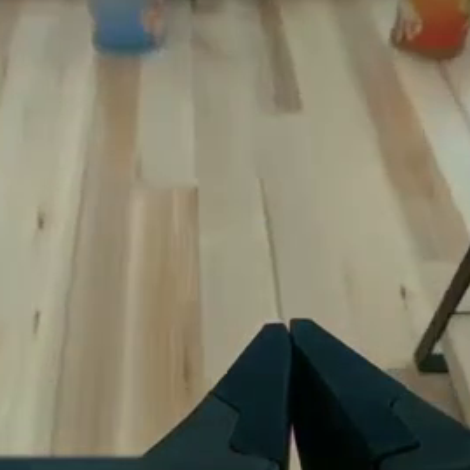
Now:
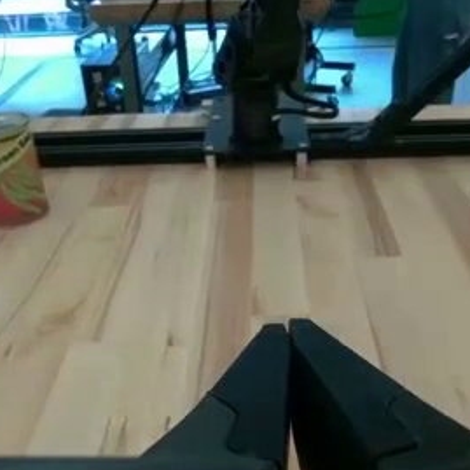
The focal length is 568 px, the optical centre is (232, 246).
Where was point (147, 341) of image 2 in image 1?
[15, 222]
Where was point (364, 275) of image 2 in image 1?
[260, 135]
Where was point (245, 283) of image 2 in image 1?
[128, 147]
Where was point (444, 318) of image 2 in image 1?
[340, 188]
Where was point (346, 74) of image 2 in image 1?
out of view
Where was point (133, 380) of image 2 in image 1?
out of view
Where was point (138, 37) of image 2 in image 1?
out of view
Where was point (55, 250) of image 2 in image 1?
out of view
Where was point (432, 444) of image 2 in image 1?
on the gripper
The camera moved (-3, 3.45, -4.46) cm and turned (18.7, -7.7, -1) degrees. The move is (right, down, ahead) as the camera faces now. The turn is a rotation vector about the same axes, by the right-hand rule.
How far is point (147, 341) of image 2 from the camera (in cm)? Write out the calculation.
Match in image 1: (15, 222)
Lens distortion: small
Corrected for the turn = (15, 222) rotated by (-18.7, 7.7, 1) degrees = (92, 406)
Disparity in y = 406 - 341 = 65 px
Pixels from centre = 406 - 246 = 160 px
Depth = (focal length * move down - pixels from centre * move ahead) / disparity = (568 * 3.45 - 160 * (-4.46)) / 65 = (1959.6 - (-713.6)) / 65 = 2673.2 / 65 = 41.1 cm
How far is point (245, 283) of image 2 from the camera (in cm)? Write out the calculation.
Match in image 1: (128, 147)
Lens distortion: small
Corrected for the turn = (128, 147) rotated by (-18.7, 7.7, 1) degrees = (206, 333)
Disparity in y = 333 - 283 = 50 px
Pixels from centre = 333 - 246 = 87 px
Depth = (focal length * move down - pixels from centre * move ahead) / disparity = (568 * 3.45 - 87 * (-4.46)) / 50 = (1959.6 - (-388.02)) / 50 = 2347.62 / 50 = 47.0 cm
